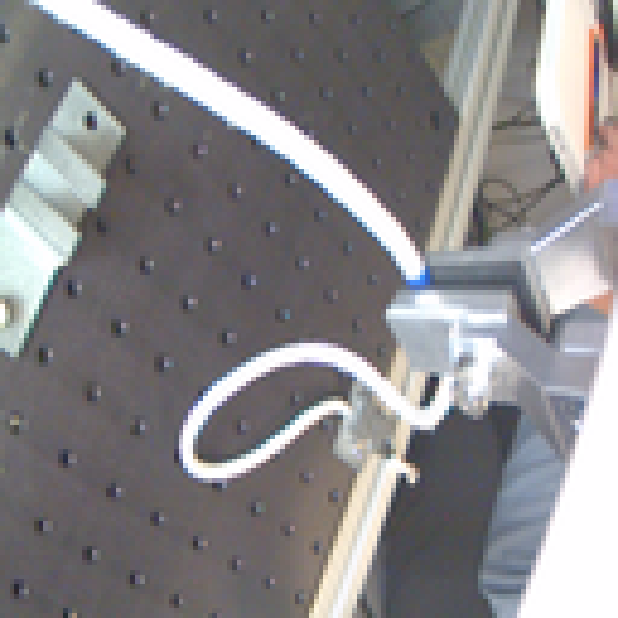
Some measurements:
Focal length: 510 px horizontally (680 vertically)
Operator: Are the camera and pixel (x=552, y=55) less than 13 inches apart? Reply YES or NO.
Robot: NO.
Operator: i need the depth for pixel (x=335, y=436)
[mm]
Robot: 295 millimetres.
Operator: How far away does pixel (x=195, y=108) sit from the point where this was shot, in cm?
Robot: 24 centimetres.
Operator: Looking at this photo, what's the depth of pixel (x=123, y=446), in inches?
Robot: 8 inches.
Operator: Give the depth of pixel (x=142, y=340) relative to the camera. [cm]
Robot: 22 centimetres.
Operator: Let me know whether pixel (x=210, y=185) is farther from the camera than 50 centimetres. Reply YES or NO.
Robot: NO.
